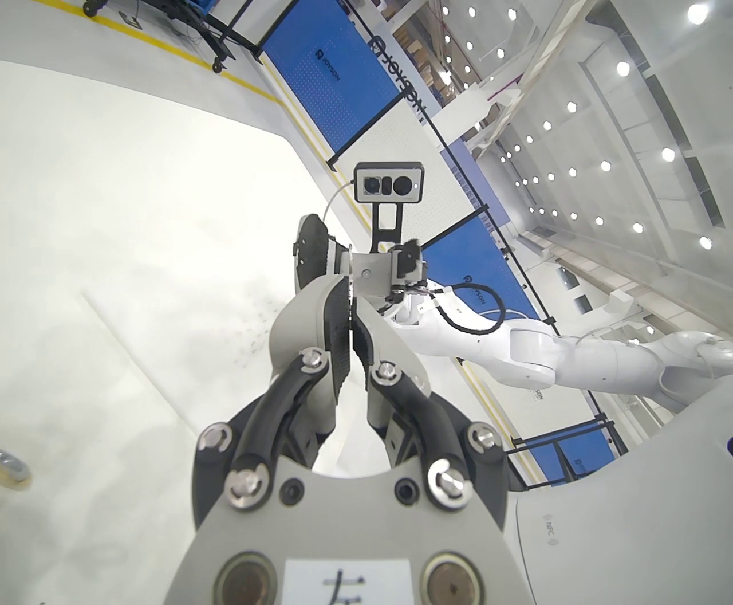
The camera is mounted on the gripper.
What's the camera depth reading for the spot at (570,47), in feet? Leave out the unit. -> 12.7
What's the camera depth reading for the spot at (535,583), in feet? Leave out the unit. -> 1.0
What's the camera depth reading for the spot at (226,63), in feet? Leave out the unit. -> 7.5
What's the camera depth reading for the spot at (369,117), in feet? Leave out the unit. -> 9.5
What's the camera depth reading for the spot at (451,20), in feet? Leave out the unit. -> 17.4
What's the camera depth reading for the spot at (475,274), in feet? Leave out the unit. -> 10.4
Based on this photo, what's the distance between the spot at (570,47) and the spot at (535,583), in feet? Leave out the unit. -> 21.3
